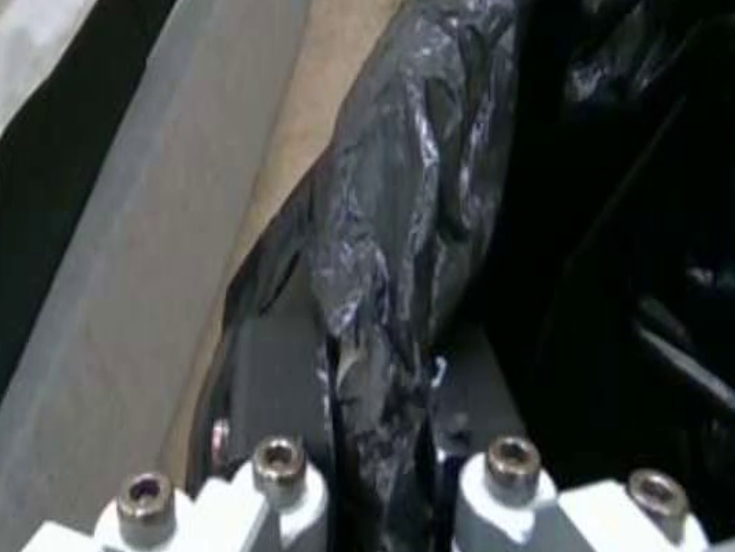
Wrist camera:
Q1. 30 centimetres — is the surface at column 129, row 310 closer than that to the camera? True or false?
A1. false

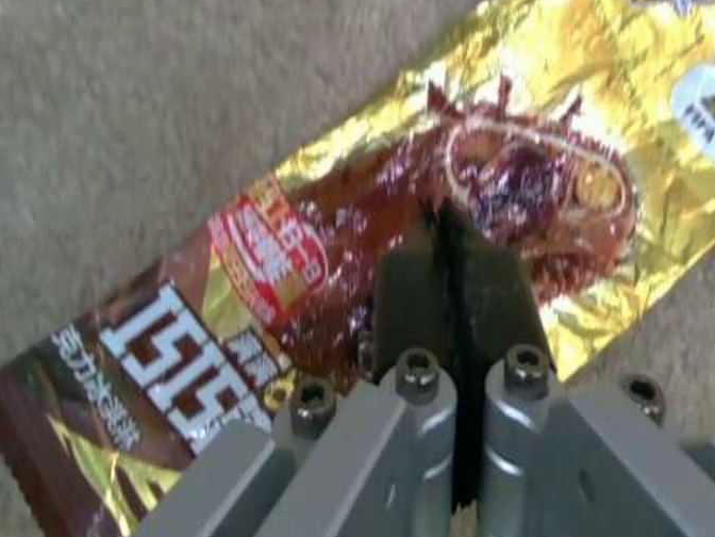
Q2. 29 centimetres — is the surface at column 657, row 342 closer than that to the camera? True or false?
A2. true

